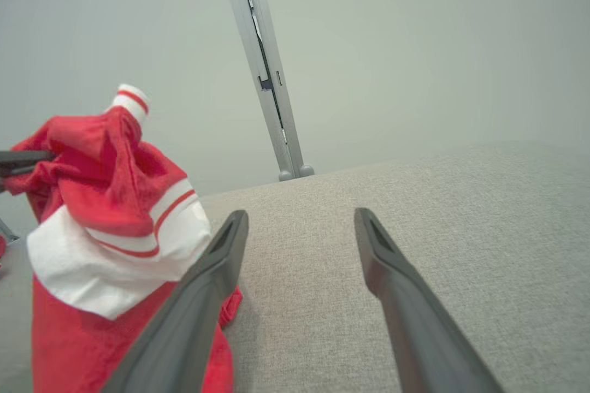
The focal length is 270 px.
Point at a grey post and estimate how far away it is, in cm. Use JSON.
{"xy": [270, 93], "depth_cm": 68.3}
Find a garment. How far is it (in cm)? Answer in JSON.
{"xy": [105, 218], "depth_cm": 13.2}
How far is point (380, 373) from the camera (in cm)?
16.8
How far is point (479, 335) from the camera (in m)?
0.17
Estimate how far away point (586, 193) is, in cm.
26.2
